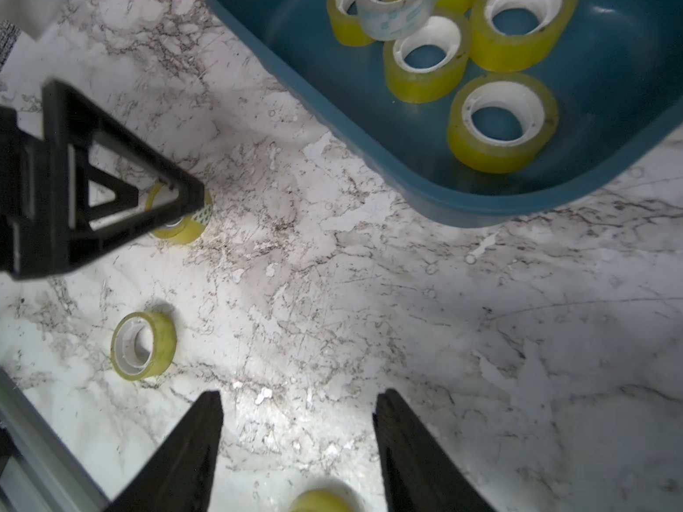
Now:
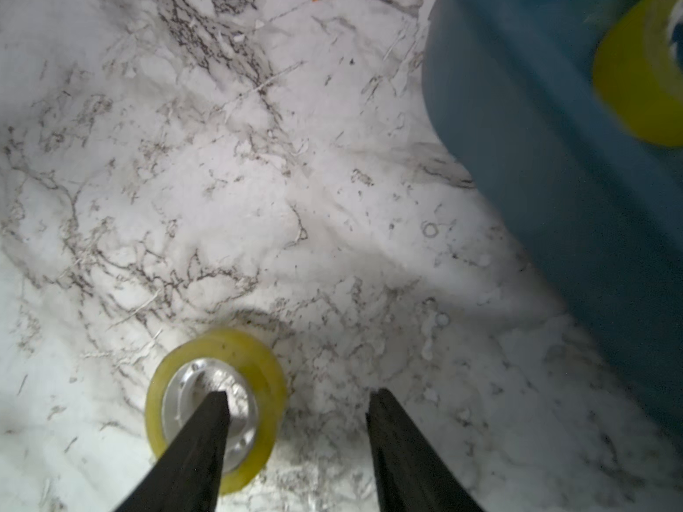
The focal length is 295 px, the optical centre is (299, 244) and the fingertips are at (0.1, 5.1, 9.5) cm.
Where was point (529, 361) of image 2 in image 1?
[316, 155]
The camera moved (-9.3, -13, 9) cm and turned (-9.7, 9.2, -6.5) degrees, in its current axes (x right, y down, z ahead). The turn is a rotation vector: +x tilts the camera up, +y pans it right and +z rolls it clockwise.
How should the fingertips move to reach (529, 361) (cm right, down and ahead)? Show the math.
Match in image 1: (316, 155)
Lens distortion: small
Corrected for the turn = (316, 155) rotated by (9.7, -9.2, 6.5) degrees = (282, 97)
Parallax in y = 97 - 361 = -264 px
Pixels from centre = 97 - 244 = -147 px
Depth = (focal length × move down - pixels from centre × move ahead) / parallax = (295 × (-13) - (-147) × 9) / (-264) = (-3835 - (-1323)) / (-264) = -2512 / (-264) = 9.5 cm
Right of the camera ≈ 7.5 cm
Down from the camera ≈ 3.5 cm
Offset = (right, down, depth) - fingertips = (7.5, 3.5, 9.5) - (0.1, 5.1, 9.5) = (7.4, -1.6, 0.0) cm
Between the fingers? no
